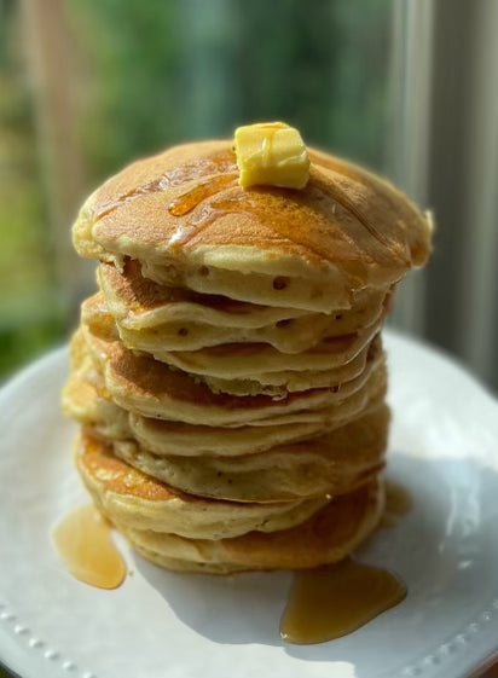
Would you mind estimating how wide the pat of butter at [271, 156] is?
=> 2.1 cm.
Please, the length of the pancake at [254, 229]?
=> 11.0 cm.
